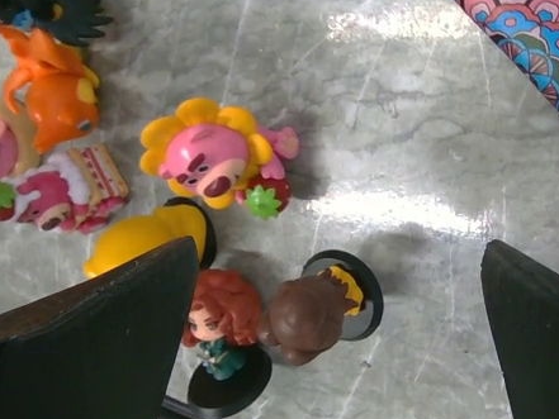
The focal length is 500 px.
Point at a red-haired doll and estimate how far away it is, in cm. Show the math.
Pixel: (226, 305)
Endpoints: (209, 373), (237, 272)
Size in pixels = sqrt((237 - 209)^2 + (373 - 272)^2) = 105 px
Real size ≈ 5.5 cm
Depth = focal length * real size / size in pixels = 500 * 5.5 / 105 = 26.2 cm
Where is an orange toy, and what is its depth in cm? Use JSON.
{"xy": [60, 96], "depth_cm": 27.8}
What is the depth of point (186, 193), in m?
0.236
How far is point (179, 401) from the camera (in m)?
0.330
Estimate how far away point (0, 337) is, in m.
0.075
